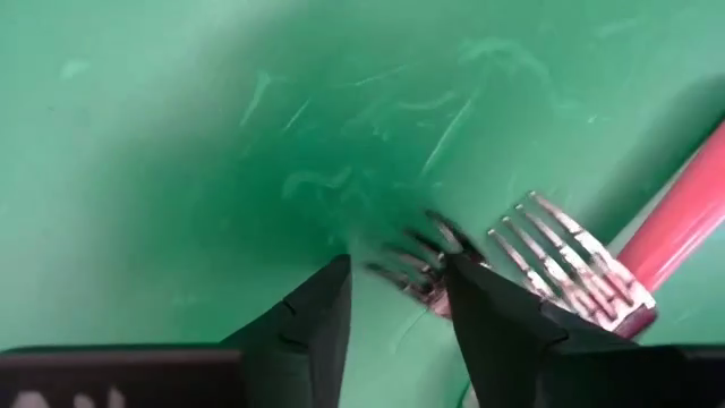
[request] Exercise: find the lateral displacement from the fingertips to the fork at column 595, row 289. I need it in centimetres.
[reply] right: 5.6
